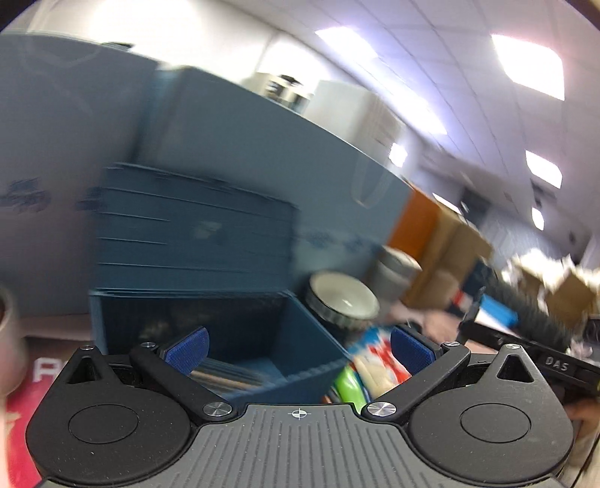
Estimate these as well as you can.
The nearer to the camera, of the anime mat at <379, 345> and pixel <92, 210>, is pixel <92, 210>.
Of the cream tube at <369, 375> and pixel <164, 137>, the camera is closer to pixel <164, 137>.
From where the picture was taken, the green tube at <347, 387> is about 31.5 centimeters away.
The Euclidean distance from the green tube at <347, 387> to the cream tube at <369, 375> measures 5.0 centimeters.
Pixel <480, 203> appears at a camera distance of 544.1 centimeters.
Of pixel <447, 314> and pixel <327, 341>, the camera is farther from pixel <447, 314>.
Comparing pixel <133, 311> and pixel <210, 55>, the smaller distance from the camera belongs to pixel <133, 311>.
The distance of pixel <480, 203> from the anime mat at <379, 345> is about 654.0 centimeters.
